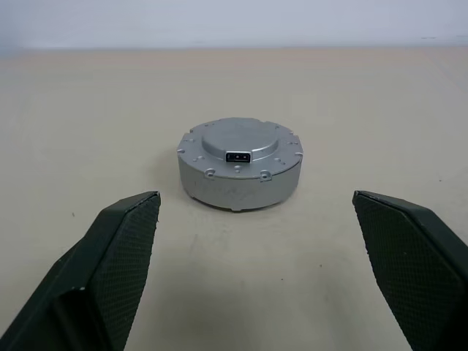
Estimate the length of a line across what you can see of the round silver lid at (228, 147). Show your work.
Physical size ≈ 8.5 cm
Edge pixels: (178, 146), (302, 150)
Size in the image = √((302 − 178)² + (150 − 146)²) = 124 px
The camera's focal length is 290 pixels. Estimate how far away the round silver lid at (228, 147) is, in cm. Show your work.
Distance from the camera = focal length × physical size / size in the image = 290 × 8.5 / 124 = 19.9 cm
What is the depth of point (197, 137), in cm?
21.2
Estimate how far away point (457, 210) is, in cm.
19.1
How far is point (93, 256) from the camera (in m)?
0.060
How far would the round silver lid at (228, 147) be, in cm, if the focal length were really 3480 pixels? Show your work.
Distance from the camera = focal length × physical size / size in the image = 3480 × 8.5 / 124 = 238.5 cm
